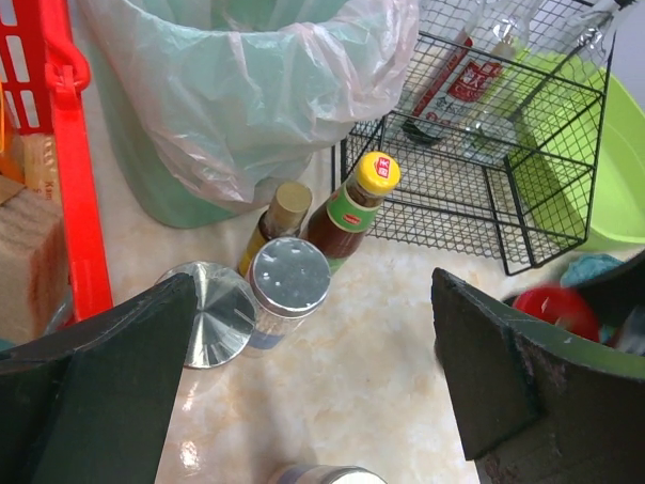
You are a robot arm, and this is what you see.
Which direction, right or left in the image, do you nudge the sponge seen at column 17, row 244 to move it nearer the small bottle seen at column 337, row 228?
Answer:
Right.
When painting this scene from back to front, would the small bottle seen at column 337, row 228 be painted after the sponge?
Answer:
No.
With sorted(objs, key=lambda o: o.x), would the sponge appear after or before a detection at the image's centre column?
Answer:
Before.
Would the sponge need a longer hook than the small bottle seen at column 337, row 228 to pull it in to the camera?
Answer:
No.
